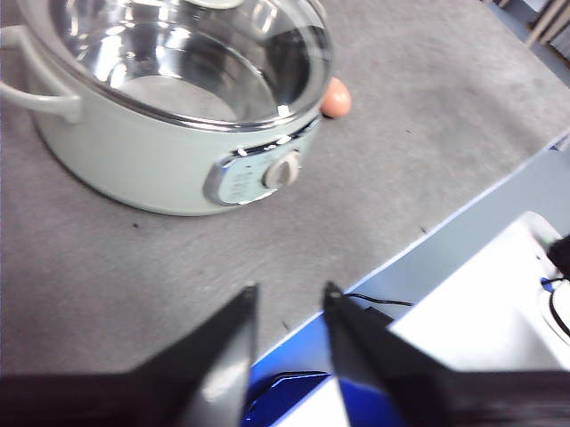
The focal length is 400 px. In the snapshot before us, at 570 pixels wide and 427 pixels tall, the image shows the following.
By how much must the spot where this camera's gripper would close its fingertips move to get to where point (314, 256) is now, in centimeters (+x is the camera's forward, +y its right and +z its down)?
(27.8, 2.4, 1.7)

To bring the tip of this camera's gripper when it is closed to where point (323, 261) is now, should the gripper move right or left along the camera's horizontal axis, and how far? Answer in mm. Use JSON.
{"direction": "right", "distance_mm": 33}

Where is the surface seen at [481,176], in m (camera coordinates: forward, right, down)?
(0.577, 0.269, -0.053)

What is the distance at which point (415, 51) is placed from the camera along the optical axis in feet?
2.217

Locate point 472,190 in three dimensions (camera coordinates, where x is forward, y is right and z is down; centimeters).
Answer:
(55.4, 24.6, -3.2)

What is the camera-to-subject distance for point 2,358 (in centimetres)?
27.7

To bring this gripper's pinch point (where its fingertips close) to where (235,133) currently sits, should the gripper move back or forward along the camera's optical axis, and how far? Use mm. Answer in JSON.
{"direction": "forward", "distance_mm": 143}

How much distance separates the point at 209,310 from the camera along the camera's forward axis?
34.5cm

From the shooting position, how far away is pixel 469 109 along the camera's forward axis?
0.650 meters

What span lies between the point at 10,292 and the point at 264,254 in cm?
20.3

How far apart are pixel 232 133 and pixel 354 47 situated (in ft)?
1.371

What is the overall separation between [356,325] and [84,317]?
10.87 inches

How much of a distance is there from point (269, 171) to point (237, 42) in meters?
0.174

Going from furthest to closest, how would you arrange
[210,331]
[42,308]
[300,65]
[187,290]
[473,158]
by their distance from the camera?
[473,158], [300,65], [187,290], [42,308], [210,331]

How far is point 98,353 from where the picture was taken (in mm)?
299

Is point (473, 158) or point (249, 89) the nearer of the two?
point (249, 89)

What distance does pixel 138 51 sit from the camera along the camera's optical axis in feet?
1.363

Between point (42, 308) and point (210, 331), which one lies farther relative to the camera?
point (42, 308)

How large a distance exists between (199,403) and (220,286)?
29.1 cm

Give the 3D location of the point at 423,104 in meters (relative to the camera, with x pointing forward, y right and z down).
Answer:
(0.611, 0.198, -0.165)

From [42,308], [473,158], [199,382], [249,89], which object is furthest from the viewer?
[473,158]

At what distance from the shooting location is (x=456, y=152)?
0.584 metres

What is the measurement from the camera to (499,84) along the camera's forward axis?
72.4 centimetres

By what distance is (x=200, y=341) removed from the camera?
0.298ft

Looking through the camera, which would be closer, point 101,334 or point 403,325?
point 101,334

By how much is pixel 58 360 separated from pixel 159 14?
0.319 m

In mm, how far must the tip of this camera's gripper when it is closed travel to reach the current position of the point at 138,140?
190
